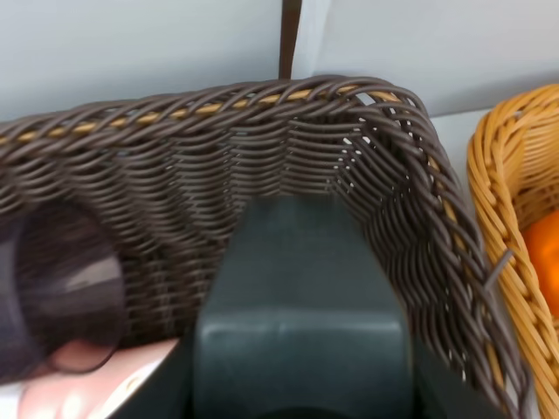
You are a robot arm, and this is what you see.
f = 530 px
Depth of the point at x=511, y=46 from the viewer? Answer in a sentence.
Answer:
Relative to the camera, the point at x=511, y=46 sits at a depth of 25.8 centimeters.
How far off is the point at x=169, y=305 from whoever took this picture? Answer in a sentence.
Answer:
By my estimate, the point at x=169, y=305 is 26.0 centimeters from the camera.
Does the point at x=136, y=135 lie beyond 10 centimeters of the camera? Yes or no?
Answer:
yes
Tell me how far into the scene the point at x=195, y=168 sits, measured from the camera. Answer in a sentence.
Answer:
The camera is separated from the point at x=195, y=168 by 21.5 centimeters.
How far is the point at x=348, y=85 from where the picture was taken? Answer in a sentence.
Answer:
The point at x=348, y=85 is at a depth of 19.6 centimeters.
Estimate the camera's range to the point at x=475, y=114. Answer in a sentence.
Answer:
The z-distance from the camera to the point at x=475, y=114 is 30.2 centimeters.
How far away does the point at x=125, y=60 sit from the point where this was shot? Answer in a sentence.
Answer:
The point at x=125, y=60 lies at roughly 23.3 centimeters from the camera.
